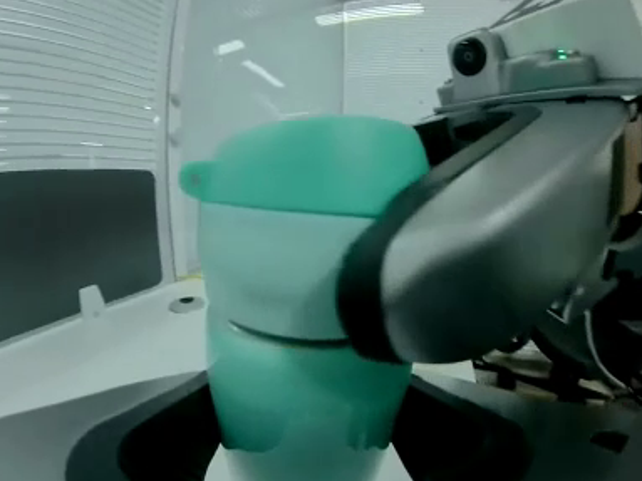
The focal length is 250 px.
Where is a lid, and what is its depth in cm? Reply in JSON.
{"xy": [336, 163], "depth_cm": 4.1}
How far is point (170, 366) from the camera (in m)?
0.281
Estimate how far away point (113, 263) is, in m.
0.392
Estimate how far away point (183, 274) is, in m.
0.576
